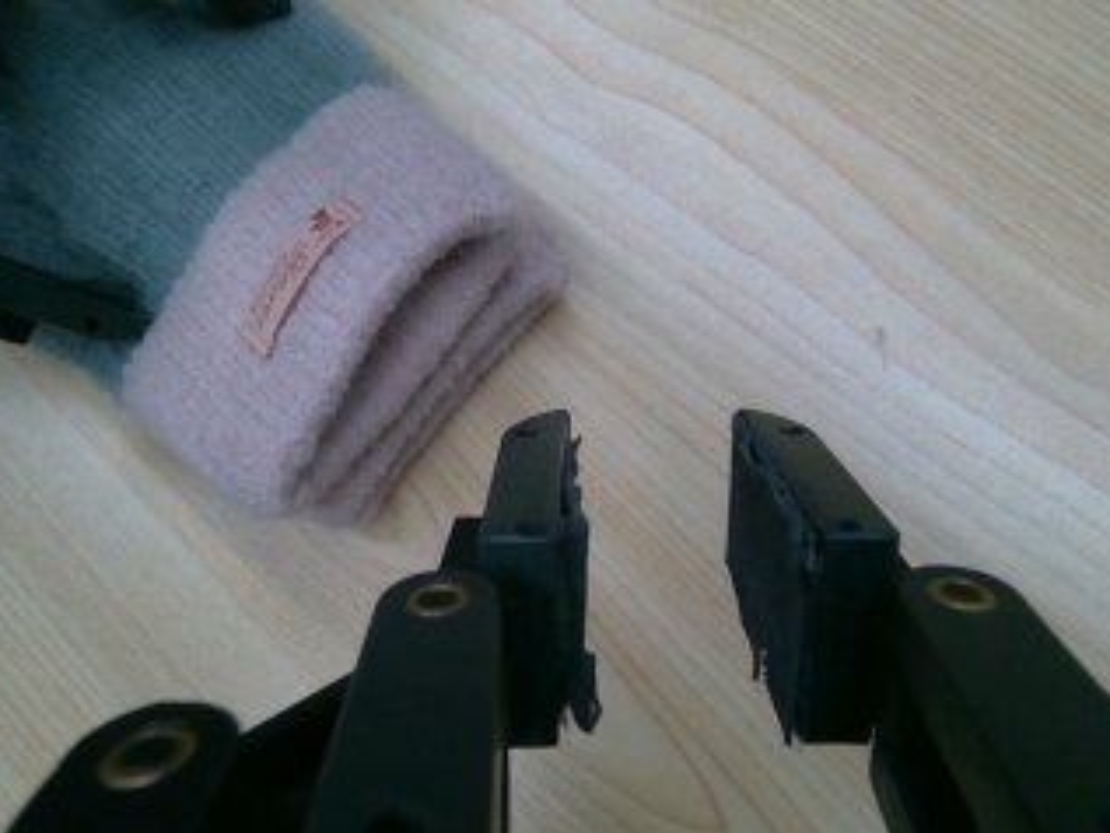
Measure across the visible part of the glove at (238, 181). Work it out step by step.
Real size ≈ 9.8 cm
Endpoints: (75, 356), (362, 50)
Apparent size = √((362 − 75)² + (356 − 50)²) = 420 px
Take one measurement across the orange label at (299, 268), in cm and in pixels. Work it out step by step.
Real size ≈ 3.1 cm
Endpoints: (249, 342), (343, 203)
Apparent size = √((343 − 249)² + (342 − 203)²) = 168 px
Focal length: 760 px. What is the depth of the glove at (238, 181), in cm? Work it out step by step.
Depth = focal length × real size ÷ apparent size = 760 × 9.8 ÷ 420 = 17.7 cm
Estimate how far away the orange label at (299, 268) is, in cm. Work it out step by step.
Depth = focal length × real size ÷ apparent size = 760 × 3.1 ÷ 168 = 14.0 cm
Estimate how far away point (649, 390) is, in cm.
17.1
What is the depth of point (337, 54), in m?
0.182
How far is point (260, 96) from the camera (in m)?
0.177
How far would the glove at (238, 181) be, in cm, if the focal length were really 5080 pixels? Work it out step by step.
Depth = focal length × real size ÷ apparent size = 5080 × 9.8 ÷ 420 = 118.5 cm
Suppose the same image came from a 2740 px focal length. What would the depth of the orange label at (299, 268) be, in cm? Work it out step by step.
Depth = focal length × real size ÷ apparent size = 2740 × 3.1 ÷ 168 = 50.6 cm
